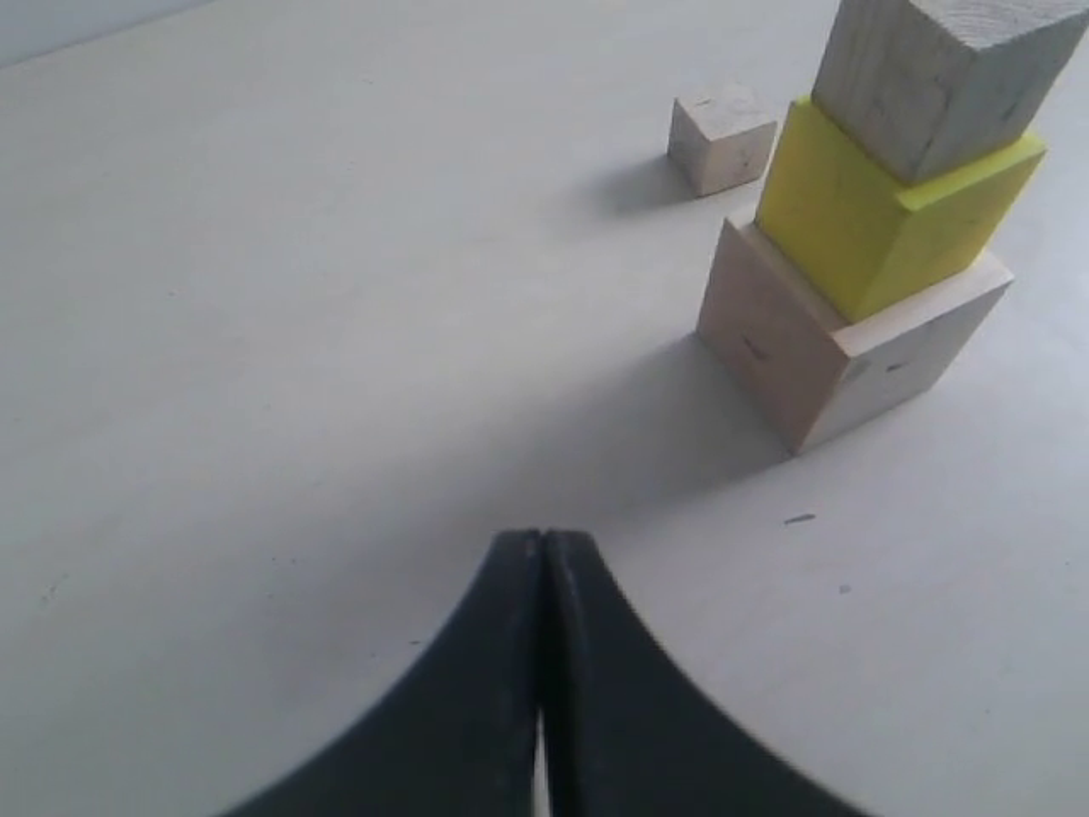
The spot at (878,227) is 127 mm above the table.
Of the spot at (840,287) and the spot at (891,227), the spot at (840,287) is lower.
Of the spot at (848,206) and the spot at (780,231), the spot at (848,206) is higher.
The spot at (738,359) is 16 mm above the table.
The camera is 334 mm above the table.
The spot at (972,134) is 157 mm above the table.
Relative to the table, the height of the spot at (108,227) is 0 mm.
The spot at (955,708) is 0 mm above the table.
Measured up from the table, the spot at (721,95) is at 39 mm.
